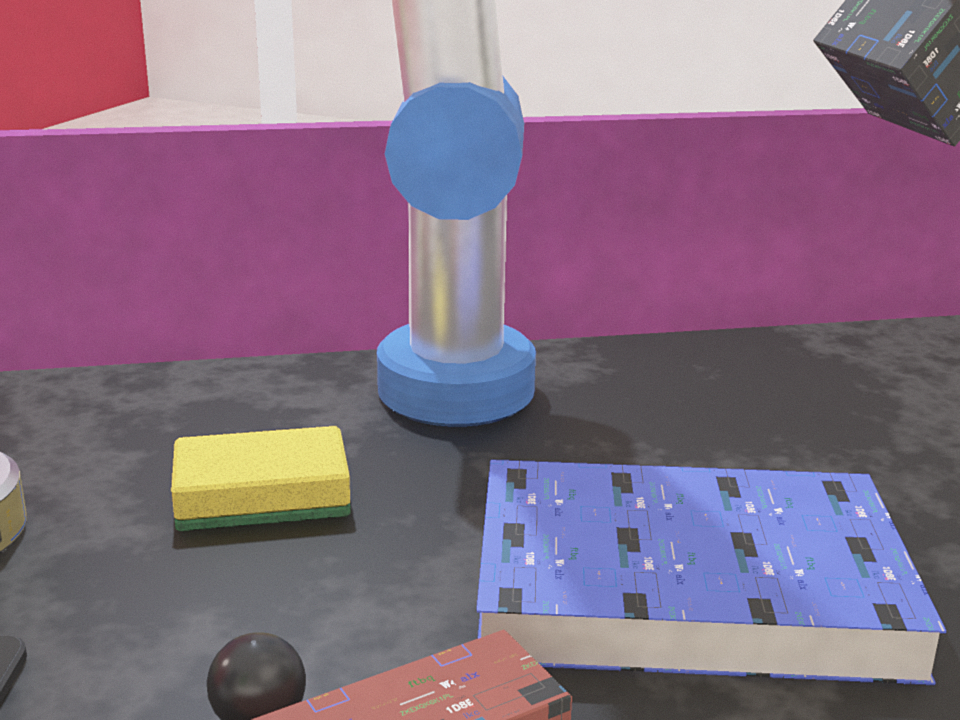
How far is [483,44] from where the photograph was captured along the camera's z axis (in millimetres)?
679

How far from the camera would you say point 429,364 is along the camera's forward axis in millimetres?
746

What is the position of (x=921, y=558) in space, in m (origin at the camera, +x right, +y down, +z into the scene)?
(0.226, 0.102, 0.618)

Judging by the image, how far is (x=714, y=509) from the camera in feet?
1.98

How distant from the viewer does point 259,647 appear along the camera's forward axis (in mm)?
480

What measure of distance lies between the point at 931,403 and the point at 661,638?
350mm

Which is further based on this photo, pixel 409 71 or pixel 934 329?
pixel 934 329

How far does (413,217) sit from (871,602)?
346 millimetres

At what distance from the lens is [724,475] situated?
2.088 ft

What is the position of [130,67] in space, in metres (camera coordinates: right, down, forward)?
(-1.336, -1.118, 4.614)

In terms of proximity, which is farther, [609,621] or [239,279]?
[239,279]

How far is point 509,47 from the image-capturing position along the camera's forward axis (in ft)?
13.49

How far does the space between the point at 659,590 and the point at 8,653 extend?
0.29m

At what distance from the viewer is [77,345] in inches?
39.06

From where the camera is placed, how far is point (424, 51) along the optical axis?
0.67 metres

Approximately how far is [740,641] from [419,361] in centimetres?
29.7

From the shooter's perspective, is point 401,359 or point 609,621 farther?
point 401,359
